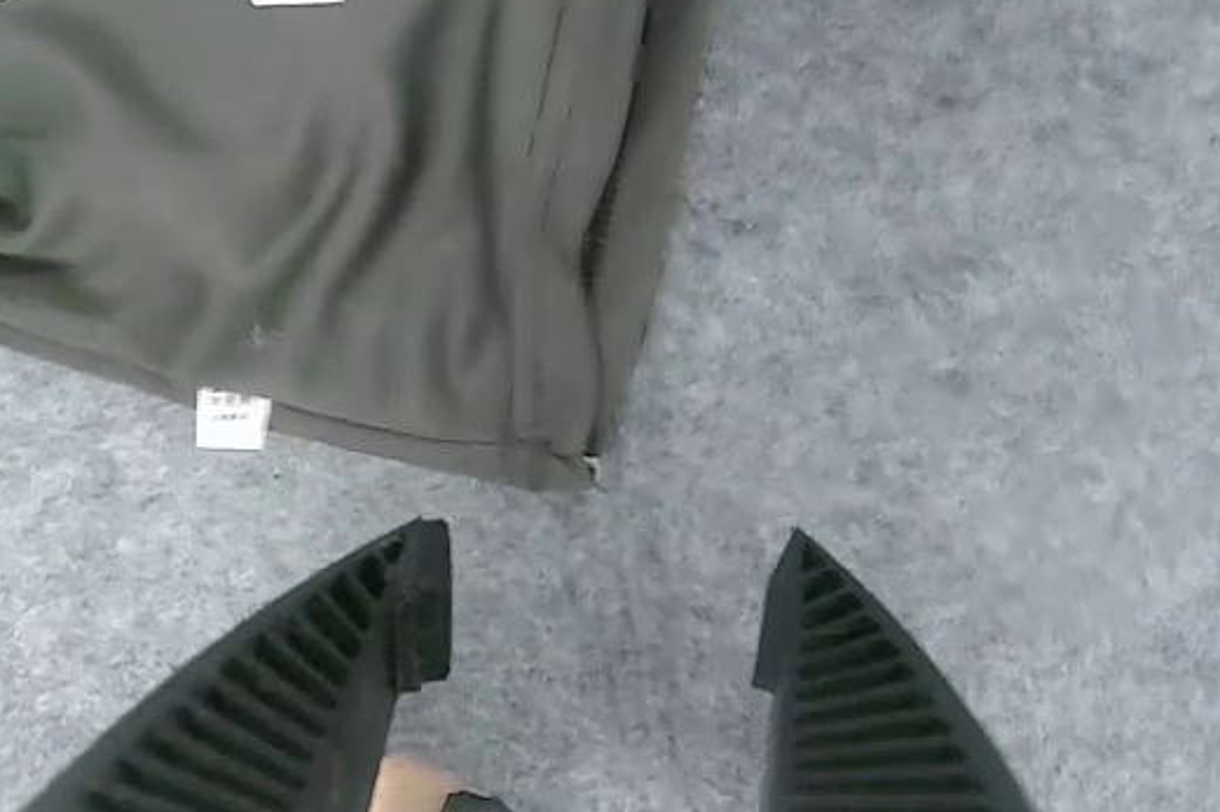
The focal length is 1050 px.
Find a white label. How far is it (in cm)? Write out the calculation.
Location: (228, 420)
Endpoints: (198, 419), (271, 423)
Size in the image = √((271 − 198)² + (423 − 419)²) = 73 px
Real size ≈ 1.7 cm
Distance from the camera = focal length × real size / size in the image = 1050 × 1.7 / 73 = 24.5 cm
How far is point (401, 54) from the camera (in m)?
0.227
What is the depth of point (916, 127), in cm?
23.1
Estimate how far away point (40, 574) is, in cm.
25.2
